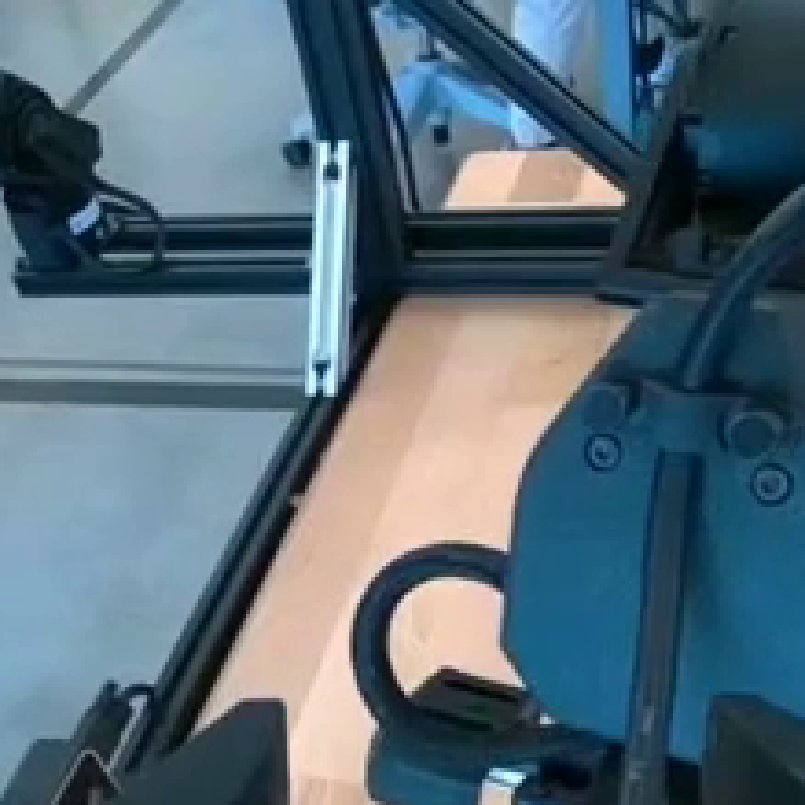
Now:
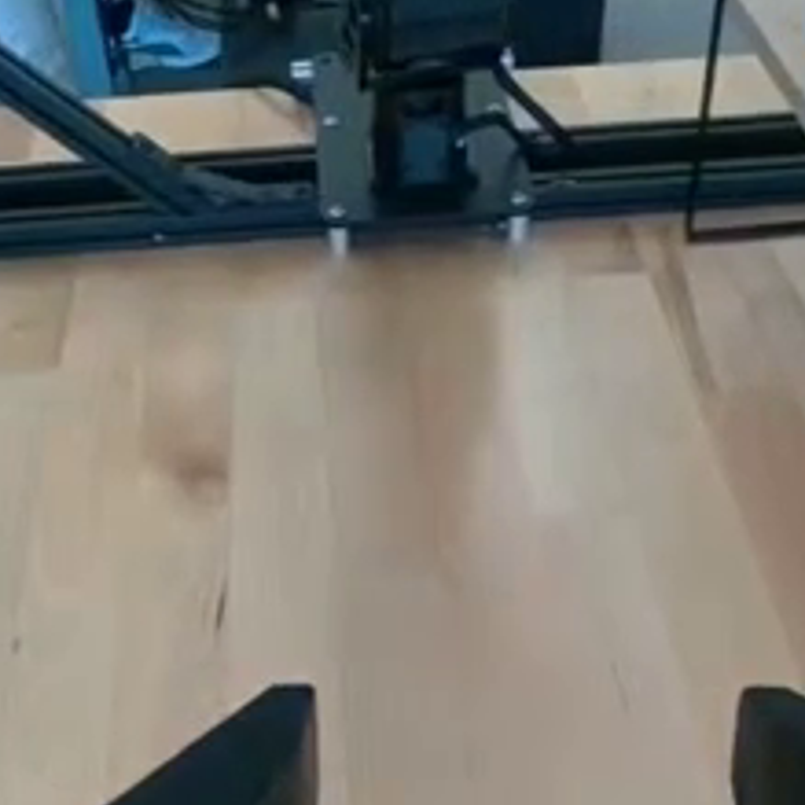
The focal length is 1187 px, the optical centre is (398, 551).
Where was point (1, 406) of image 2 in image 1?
[530, 436]
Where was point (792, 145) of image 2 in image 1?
out of view
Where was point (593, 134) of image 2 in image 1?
out of view
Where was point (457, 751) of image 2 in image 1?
out of view
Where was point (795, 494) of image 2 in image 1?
out of view
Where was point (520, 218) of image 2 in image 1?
out of view
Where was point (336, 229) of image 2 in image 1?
out of view
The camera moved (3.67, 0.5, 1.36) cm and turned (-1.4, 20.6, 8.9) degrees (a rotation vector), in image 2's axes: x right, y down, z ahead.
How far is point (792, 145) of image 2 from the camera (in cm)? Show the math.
In image 1: out of view, so can't triangulate
Estimated depth ≈ 74.7 cm
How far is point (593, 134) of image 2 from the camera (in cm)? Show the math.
In image 1: out of view, so can't triangulate
Estimated depth ≈ 75.6 cm
